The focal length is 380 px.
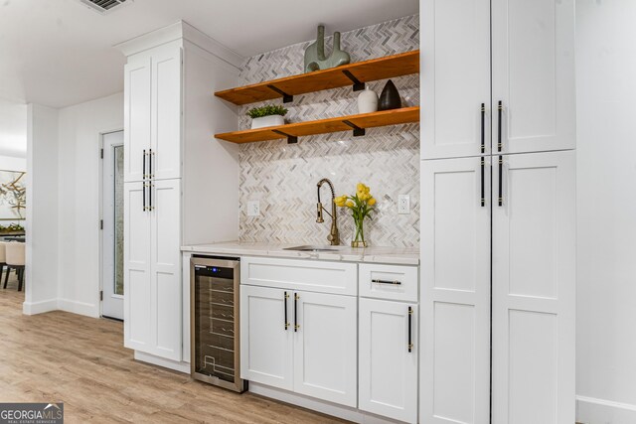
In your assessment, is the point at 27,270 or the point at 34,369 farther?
the point at 27,270

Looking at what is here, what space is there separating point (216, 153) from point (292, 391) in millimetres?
1875

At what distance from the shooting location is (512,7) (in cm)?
182

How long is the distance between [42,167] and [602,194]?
5.68 metres

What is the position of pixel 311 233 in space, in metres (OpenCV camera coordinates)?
(-0.05, 0.17, 2.95)

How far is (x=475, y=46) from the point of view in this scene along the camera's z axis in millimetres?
1905

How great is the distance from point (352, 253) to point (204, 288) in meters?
1.15

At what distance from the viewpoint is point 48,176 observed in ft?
15.7

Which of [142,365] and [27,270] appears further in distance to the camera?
[27,270]

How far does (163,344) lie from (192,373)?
34cm

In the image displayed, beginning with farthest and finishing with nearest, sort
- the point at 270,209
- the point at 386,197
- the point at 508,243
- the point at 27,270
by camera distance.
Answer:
the point at 27,270 → the point at 270,209 → the point at 386,197 → the point at 508,243

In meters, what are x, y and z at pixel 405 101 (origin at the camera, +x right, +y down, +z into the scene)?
(0.61, -0.76, 2.61)

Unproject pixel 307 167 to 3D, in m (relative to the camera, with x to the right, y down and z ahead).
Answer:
(-0.08, -0.35, 2.97)

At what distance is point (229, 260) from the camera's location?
2.55 meters

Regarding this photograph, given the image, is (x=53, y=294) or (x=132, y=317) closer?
(x=132, y=317)

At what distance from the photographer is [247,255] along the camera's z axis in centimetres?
249

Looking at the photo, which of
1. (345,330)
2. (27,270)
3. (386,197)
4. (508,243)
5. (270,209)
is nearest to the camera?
(508,243)

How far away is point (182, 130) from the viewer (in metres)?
2.78

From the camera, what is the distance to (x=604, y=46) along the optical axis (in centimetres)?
216

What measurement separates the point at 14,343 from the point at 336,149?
11.5ft

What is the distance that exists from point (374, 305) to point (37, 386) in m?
2.40

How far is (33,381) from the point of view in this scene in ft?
8.81

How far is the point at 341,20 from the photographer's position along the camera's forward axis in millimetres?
2664
